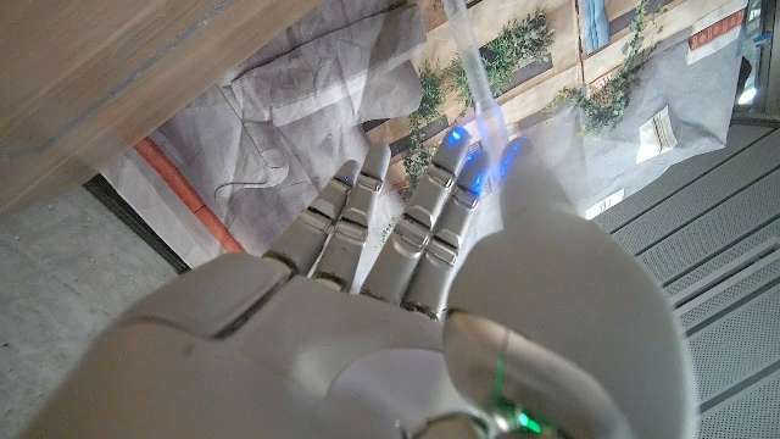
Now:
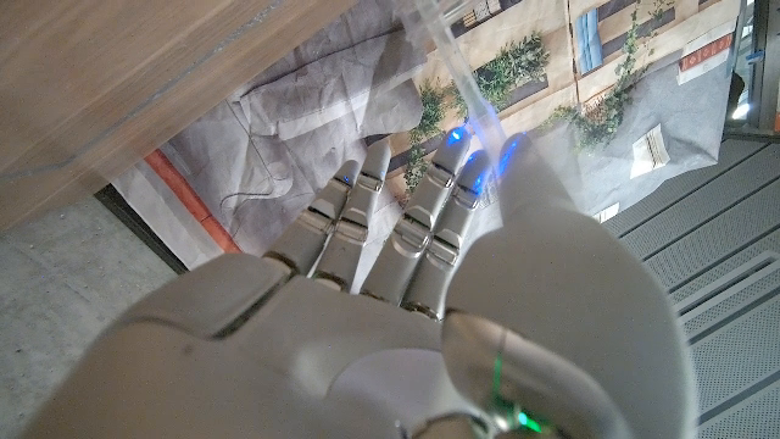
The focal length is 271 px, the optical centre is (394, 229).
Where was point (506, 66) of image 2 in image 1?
[509, 46]
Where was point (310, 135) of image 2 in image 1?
[305, 121]
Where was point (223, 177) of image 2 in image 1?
[217, 166]
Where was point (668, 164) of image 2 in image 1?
[675, 147]
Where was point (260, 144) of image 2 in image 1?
[253, 131]
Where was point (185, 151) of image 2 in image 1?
[177, 140]
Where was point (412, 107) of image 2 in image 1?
[411, 90]
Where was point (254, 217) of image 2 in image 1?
[249, 207]
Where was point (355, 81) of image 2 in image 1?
[351, 63]
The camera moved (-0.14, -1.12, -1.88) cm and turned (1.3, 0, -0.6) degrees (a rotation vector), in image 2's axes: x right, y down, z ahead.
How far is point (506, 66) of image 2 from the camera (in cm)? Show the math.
Match in image 1: (509, 46)
Lens distortion: small, but non-square pixels can throw off triangulation
Depth by eye ≈ 65.8 cm
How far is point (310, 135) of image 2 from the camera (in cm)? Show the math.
Match in image 1: (305, 121)
Lens distortion: small, but non-square pixels can throw off triangulation
Depth by eye ≈ 65.0 cm
